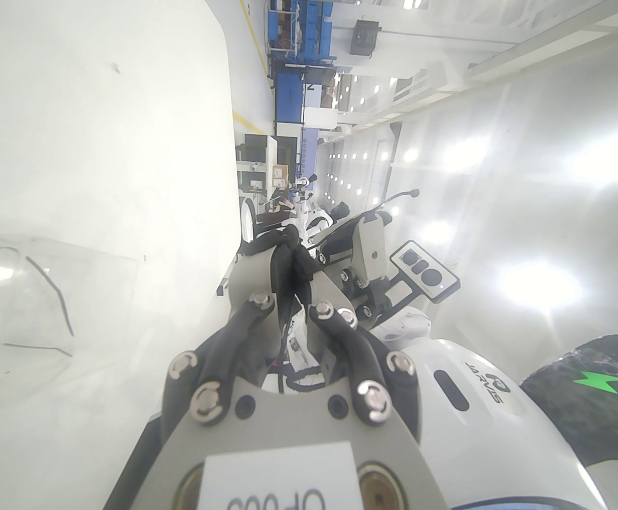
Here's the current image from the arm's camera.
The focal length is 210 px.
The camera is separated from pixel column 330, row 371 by 0.3 ft.
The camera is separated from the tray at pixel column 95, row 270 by 0.7 ft.
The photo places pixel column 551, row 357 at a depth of 9.0 ft.
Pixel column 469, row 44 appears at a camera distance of 12.8 ft.
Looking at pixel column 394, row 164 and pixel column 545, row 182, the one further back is pixel column 394, row 164.
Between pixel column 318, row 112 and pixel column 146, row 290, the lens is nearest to pixel column 146, row 290.
